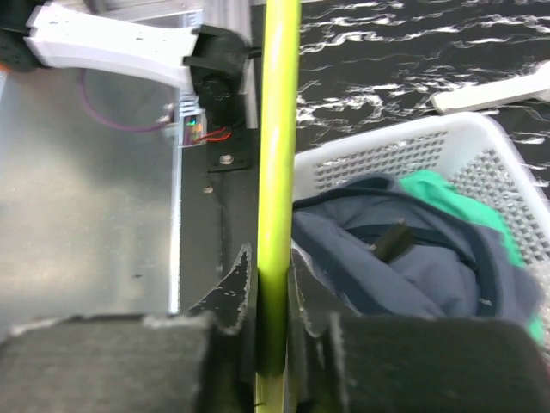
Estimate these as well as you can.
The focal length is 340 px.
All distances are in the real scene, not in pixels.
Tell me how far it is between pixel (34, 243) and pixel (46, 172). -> About 11.8 cm
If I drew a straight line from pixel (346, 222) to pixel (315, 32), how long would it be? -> About 40.0 cm
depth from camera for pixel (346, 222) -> About 37.4 cm
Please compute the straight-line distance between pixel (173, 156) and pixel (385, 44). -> About 40.5 cm
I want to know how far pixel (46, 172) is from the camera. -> About 53.6 cm
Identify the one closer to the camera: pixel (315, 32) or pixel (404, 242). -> Pixel (404, 242)
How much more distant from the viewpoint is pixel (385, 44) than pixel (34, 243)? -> About 8.2 cm
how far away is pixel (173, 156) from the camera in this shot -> About 52.6 cm
